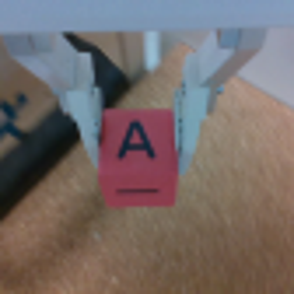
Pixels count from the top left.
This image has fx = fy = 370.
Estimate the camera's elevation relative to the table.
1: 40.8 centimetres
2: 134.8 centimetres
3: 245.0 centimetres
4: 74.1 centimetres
1
